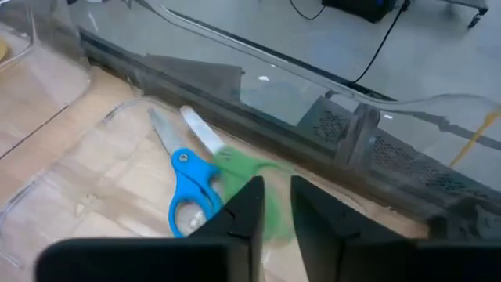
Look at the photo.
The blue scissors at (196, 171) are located 0.083 m from the end effector's fingertips.
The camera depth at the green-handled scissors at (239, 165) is 0.185 m.
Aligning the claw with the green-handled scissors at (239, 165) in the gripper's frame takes 0.020 m left and 0.025 m down.
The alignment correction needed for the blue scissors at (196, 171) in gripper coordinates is 0.049 m left and 0.026 m down.
